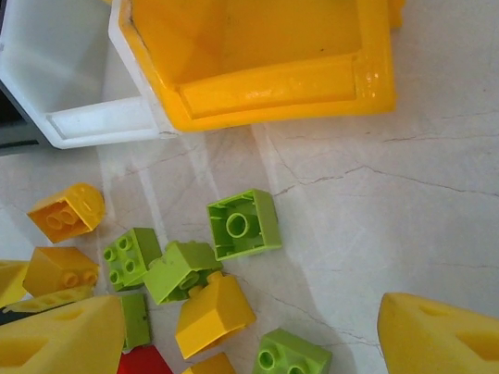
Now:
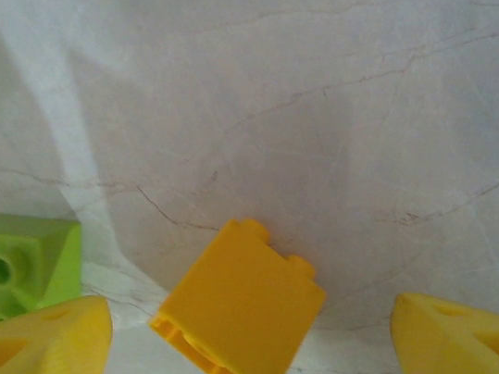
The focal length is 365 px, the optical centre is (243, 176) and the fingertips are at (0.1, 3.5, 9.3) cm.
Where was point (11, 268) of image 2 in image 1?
out of view
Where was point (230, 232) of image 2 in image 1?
out of view
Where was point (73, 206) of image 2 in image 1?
[330, 341]
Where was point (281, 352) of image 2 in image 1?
out of view
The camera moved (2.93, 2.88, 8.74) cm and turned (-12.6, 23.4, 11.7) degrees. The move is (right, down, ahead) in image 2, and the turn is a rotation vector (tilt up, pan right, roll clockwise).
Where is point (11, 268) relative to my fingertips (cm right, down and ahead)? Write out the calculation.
Same point in image 1: out of view, so can't triangulate
Depth by eye: about 9.0 cm
Right of the camera = (x - centre x) * depth / focal length = (11 - 243) * 9.0 / 365 = -5.7 cm
Down from the camera = (y - centre y) * depth / focal length = (268 - 176) * 9.0 / 365 = 2.3 cm
From the fingertips = (right, down, depth) - fingertips = (-5.7, 2.3, 9.0) - (0.1, 3.5, 9.3) = (-5.8, -1.2, -0.3) cm
Between the fingers? no
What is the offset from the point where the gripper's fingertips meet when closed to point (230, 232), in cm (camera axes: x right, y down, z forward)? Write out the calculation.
Same point in image 1: out of view, so can't triangulate
Depth by eye: about 9.4 cm
Right of the camera = (x - centre x) * depth / focal length = (230 - 243) * 9.4 / 365 = -0.3 cm
Down from the camera = (y - centre y) * depth / focal length = (232 - 176) * 9.4 / 365 = 1.4 cm
From the fingertips = (right, down, depth) - fingertips = (-0.3, 1.4, 9.4) - (0.1, 3.5, 9.3) = (-0.4, -2.1, 0.1) cm
Between the fingers? maybe
